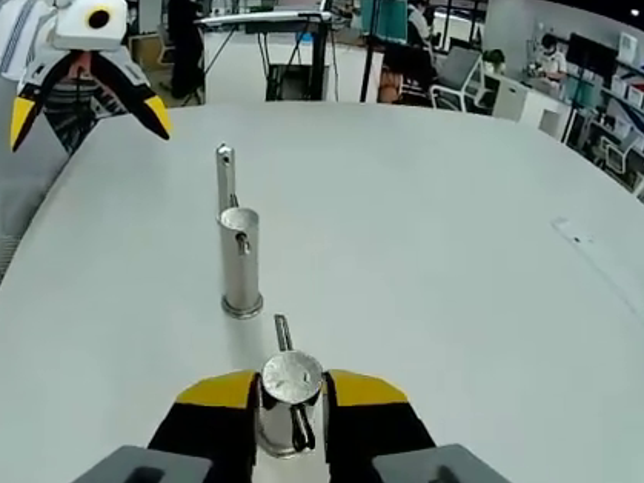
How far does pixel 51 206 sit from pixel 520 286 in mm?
443

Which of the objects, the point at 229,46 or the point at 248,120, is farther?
the point at 229,46

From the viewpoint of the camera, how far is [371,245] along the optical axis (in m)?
0.258

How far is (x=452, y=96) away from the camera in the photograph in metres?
2.078

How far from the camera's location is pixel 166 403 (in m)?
0.134

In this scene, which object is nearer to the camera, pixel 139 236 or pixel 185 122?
pixel 139 236

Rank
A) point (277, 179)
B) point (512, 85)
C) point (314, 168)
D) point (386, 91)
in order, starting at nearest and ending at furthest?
point (277, 179)
point (314, 168)
point (386, 91)
point (512, 85)

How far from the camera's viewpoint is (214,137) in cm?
40.0

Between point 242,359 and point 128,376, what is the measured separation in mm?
64

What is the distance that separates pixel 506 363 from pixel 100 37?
1.434 ft

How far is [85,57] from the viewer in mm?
237

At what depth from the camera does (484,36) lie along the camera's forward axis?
14.674ft

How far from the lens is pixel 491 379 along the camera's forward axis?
16.9 centimetres

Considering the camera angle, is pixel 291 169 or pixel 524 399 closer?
pixel 524 399

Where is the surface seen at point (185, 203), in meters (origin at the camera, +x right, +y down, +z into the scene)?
(-0.121, -0.033, 0.271)

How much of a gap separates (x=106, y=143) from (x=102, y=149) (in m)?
0.023

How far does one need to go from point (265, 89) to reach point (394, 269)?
6.287ft

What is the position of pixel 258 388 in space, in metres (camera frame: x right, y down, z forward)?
(-0.020, 0.050, 0.101)

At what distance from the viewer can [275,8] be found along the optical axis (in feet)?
2.452

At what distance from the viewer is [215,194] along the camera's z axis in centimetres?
29.0

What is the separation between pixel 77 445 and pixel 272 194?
10.06 inches

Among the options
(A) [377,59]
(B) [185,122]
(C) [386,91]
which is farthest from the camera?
(C) [386,91]

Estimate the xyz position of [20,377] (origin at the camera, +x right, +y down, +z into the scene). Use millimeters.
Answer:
(-168, 83, 114)
